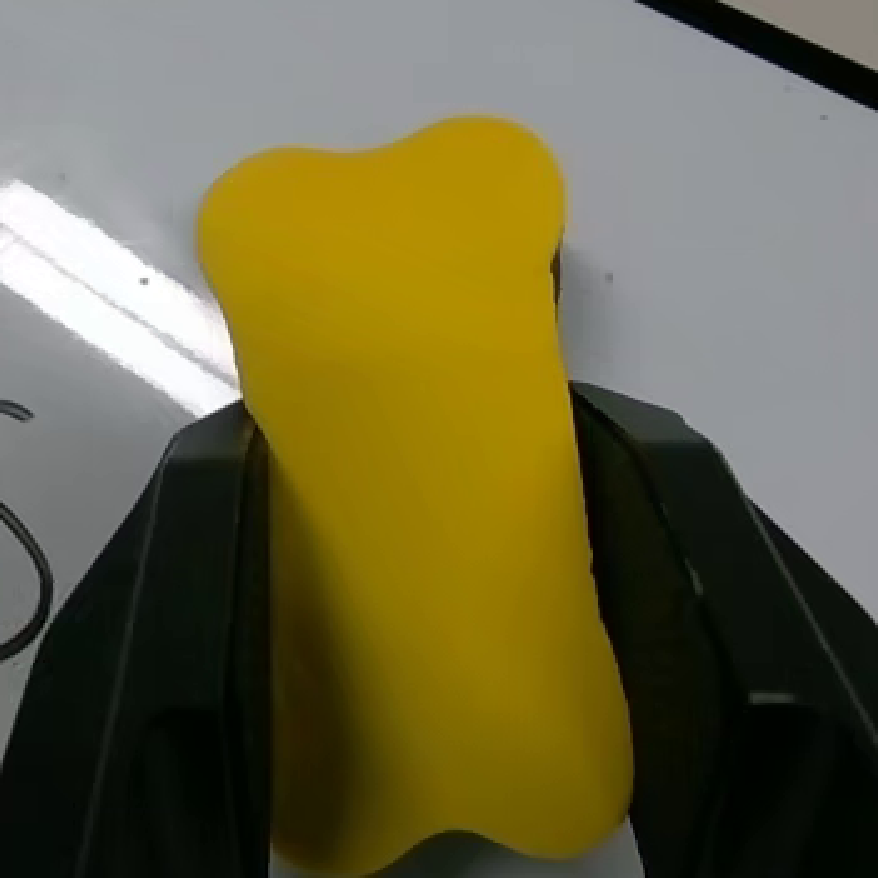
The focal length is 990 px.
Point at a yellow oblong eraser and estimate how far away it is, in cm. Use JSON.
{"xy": [446, 686], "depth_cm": 8.1}
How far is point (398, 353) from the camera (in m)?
0.09
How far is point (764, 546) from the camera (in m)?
0.07
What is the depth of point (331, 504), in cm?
8.6
